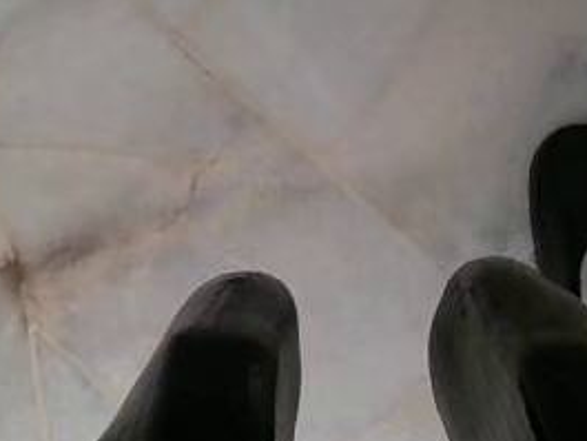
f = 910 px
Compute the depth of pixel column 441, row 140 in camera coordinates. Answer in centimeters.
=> Around 65.4 cm.
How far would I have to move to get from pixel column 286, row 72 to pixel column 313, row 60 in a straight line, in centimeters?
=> Around 2.1 cm.
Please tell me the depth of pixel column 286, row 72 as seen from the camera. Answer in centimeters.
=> Around 67.2 cm.
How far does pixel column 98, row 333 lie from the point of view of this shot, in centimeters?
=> Around 71.2 cm.
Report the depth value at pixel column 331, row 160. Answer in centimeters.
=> Around 66.9 cm.
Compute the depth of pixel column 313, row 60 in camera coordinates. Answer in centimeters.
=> Around 66.8 cm.
